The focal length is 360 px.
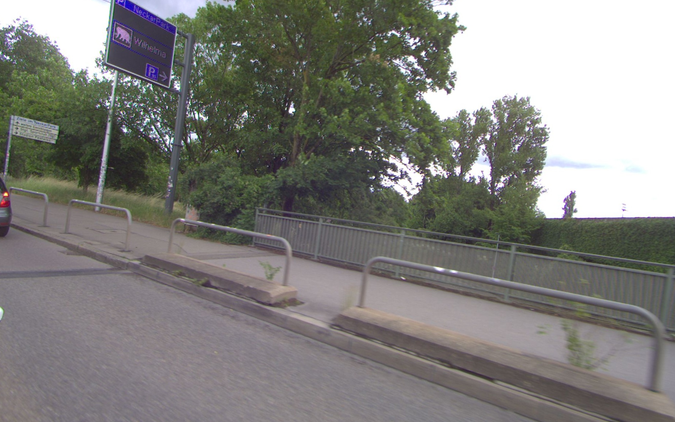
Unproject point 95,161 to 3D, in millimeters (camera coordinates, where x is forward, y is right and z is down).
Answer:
(18818, -12552, -2481)

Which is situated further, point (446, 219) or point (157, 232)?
point (446, 219)

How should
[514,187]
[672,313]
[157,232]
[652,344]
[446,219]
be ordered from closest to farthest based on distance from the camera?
[652,344] → [672,313] → [157,232] → [514,187] → [446,219]

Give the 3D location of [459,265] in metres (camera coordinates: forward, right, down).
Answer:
(8.13, 2.77, 1.19)

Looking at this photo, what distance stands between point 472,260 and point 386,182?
33.6 feet

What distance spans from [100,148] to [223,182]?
10.1 m

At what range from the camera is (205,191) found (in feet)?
39.8

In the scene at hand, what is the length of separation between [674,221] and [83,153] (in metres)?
33.9

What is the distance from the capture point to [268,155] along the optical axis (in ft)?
65.4

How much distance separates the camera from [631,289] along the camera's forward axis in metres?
6.49

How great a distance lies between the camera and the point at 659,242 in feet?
72.2

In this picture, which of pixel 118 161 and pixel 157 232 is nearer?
pixel 157 232

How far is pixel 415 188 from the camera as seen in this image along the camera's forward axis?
13787 mm

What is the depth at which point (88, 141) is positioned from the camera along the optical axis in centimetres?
1946

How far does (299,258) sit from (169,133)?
50.2 ft

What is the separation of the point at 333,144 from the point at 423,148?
13.2ft

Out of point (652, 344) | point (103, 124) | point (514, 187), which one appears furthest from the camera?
point (514, 187)

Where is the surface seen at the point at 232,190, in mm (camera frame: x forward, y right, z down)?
(11681, -3386, -638)

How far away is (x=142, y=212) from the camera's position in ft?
50.8

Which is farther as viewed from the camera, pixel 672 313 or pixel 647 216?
pixel 647 216

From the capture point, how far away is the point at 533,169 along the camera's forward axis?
47.5 meters

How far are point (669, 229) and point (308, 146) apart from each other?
22175 millimetres

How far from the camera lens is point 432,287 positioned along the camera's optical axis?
8.19 metres
